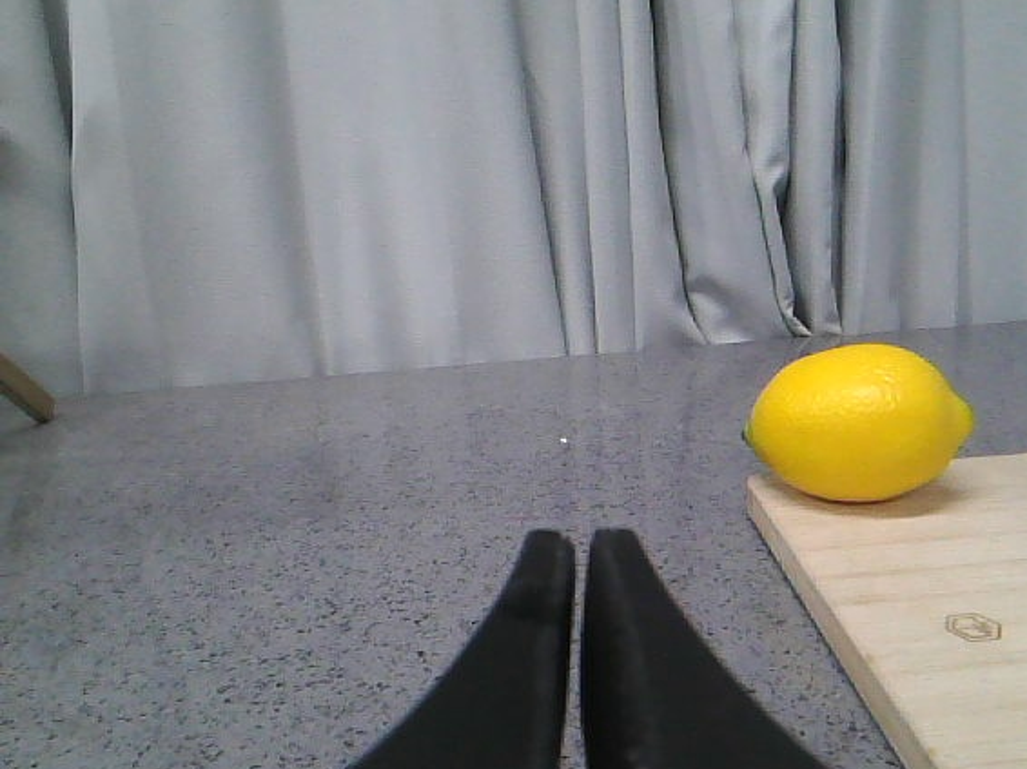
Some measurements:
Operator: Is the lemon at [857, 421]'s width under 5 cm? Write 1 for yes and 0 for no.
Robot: 0
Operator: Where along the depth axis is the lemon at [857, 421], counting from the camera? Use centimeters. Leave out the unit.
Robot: 35.6
